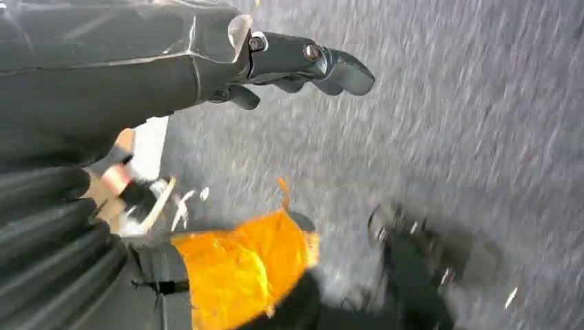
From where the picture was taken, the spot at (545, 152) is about 30.0 centimeters away.
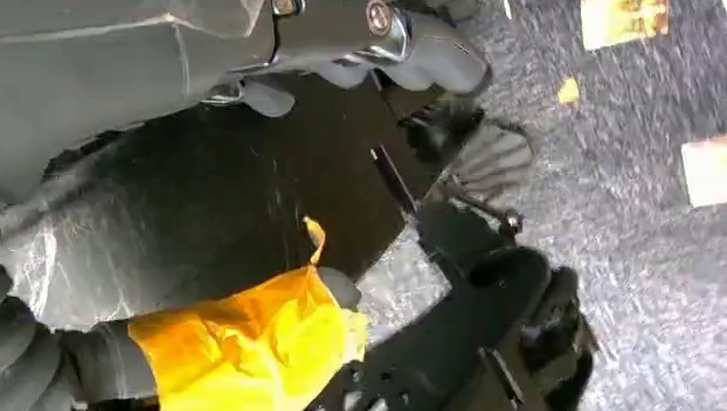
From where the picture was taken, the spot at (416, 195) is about 18.6 centimeters away.
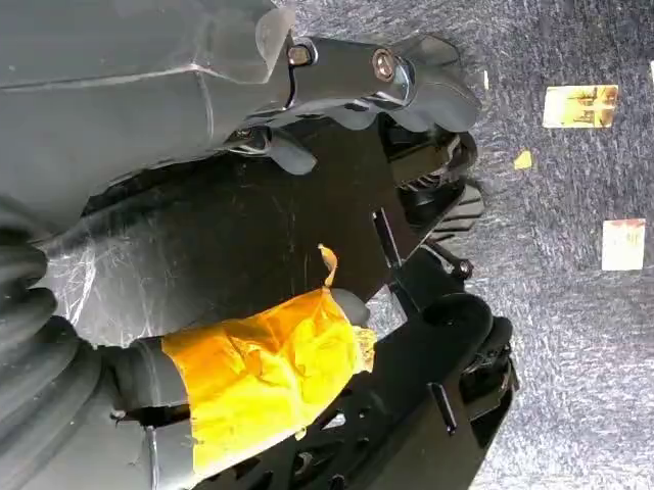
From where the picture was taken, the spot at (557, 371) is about 49.4 centimeters away.
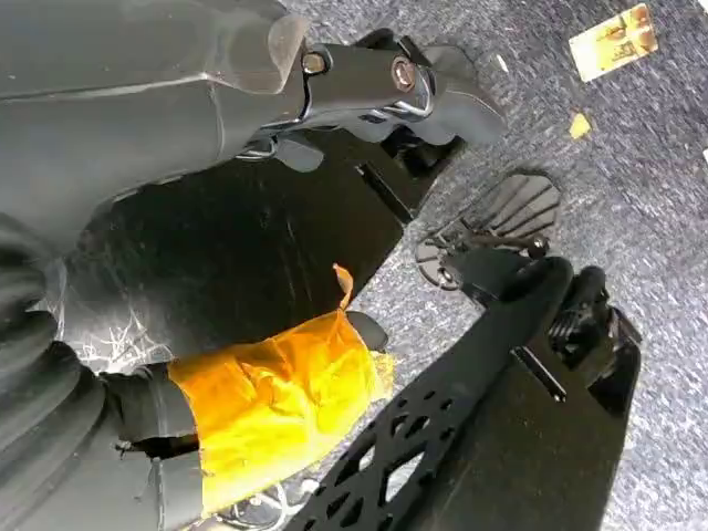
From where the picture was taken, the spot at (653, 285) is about 43.1 centimeters away.
